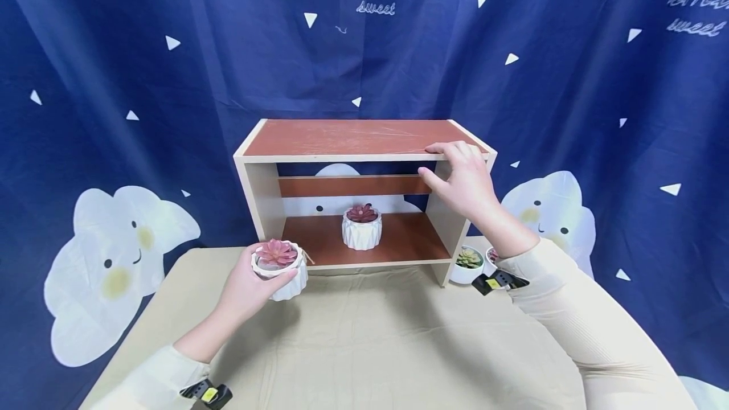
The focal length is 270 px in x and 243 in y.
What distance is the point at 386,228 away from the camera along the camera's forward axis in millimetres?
697

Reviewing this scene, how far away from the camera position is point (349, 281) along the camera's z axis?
0.664 metres

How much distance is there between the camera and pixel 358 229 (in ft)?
1.877

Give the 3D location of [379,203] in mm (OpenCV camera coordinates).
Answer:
(34, -4, 730)

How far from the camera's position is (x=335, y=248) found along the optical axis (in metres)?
0.615

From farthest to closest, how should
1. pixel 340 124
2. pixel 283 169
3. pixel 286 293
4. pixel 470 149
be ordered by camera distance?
pixel 283 169, pixel 340 124, pixel 286 293, pixel 470 149

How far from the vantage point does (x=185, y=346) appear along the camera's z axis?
13.85 inches

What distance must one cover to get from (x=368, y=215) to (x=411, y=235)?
141mm

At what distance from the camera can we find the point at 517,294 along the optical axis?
34.1cm

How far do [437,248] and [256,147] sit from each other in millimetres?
444

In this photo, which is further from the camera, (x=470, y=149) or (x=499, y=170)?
(x=499, y=170)

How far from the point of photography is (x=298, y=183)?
64.2 cm

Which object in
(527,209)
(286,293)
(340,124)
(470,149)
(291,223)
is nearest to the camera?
(470,149)

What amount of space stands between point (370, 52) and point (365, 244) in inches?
16.97

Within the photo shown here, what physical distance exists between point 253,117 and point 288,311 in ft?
1.527

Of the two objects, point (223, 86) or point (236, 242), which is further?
point (236, 242)

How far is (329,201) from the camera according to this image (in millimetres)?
720

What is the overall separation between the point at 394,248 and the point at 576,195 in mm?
461

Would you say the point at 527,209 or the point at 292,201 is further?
the point at 527,209

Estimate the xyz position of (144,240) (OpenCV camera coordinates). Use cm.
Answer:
(-51.3, 9.3, 61.7)

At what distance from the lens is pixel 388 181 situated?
64.7 centimetres

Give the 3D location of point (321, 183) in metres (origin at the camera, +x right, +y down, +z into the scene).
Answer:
(-0.111, -0.058, 0.645)

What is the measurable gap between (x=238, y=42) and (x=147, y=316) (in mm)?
634
